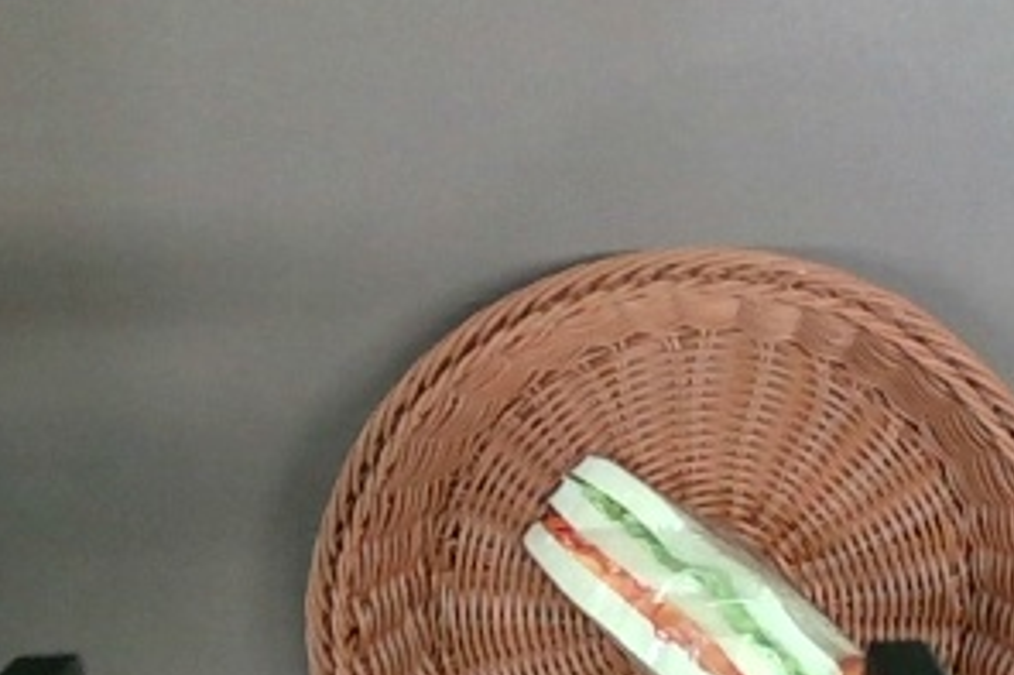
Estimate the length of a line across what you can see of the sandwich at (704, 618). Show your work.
Real size ≈ 5.2 cm
Endpoints: (653, 674), (756, 563)
Size in pixels = √((756 - 653)² + (674 - 563)²) = 151 px
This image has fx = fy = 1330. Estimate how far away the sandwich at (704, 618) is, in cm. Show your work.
Distance from the camera = focal length × real size / size in pixels = 1330 × 5.2 / 151 = 45.8 cm
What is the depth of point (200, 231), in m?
0.532
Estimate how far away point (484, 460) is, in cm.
52.8
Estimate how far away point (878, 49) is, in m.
0.521
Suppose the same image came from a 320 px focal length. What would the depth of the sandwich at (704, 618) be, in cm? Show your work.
Distance from the camera = focal length × real size / size in pixels = 320 × 5.2 / 151 = 11.0 cm
